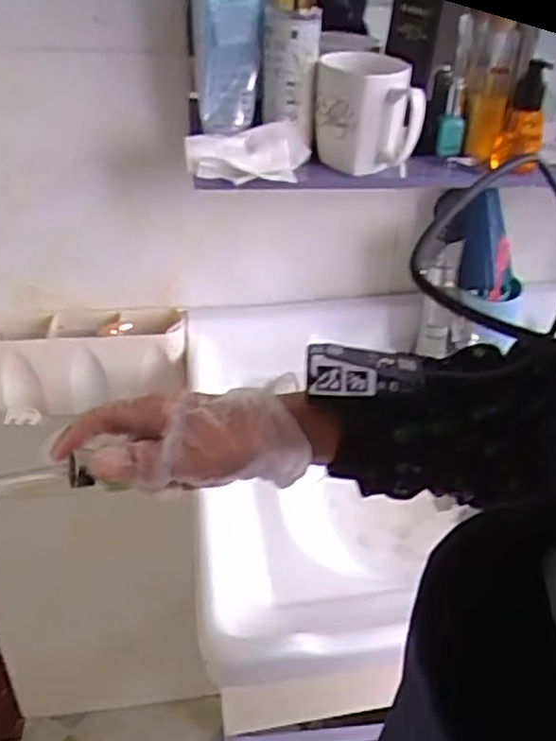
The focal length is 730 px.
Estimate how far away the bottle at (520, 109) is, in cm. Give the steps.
Endpoints: (537, 58), (495, 169)
Physical size: about 12.1 cm
Size in pixels = sqrt((537 - 495)^2 + (169 - 58)^2) = 119 px
Depth = focal length * physical size / size in pixels = 730 * 12.1 / 119 = 74.2 cm
